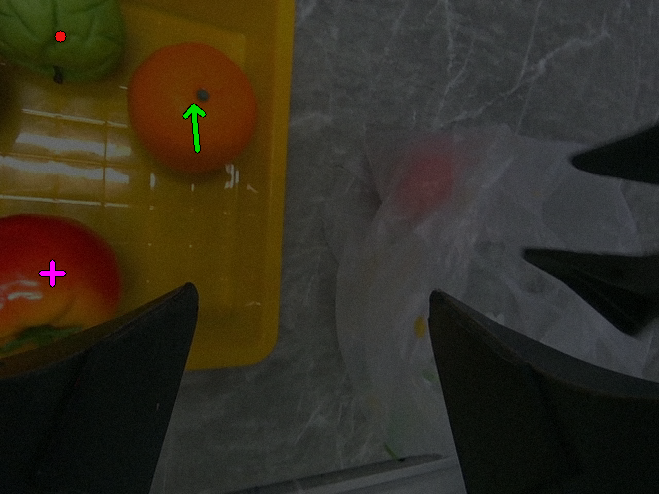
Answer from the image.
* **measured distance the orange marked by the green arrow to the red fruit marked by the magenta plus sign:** 4.4 inches
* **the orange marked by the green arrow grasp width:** 2.9 inches
